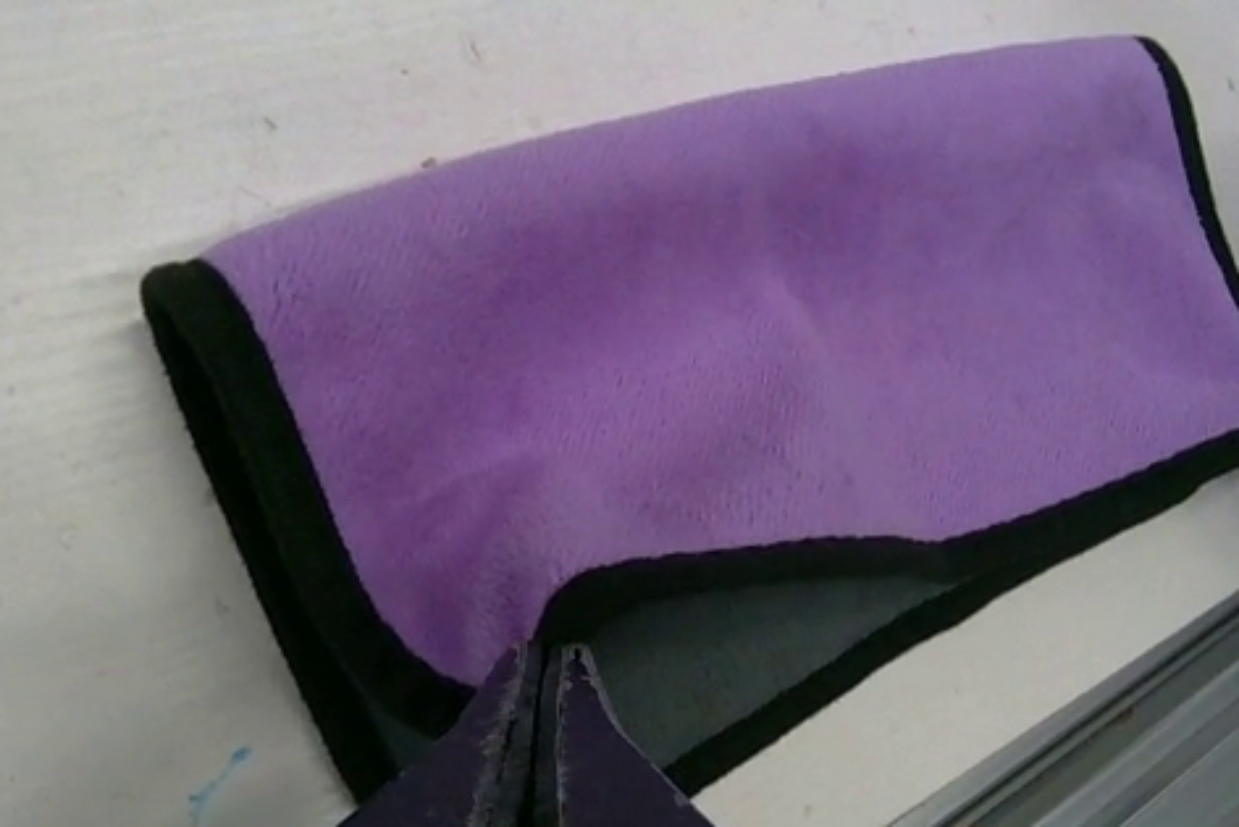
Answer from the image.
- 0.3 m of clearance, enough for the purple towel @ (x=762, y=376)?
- yes
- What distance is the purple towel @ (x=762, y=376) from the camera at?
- 23.6 cm
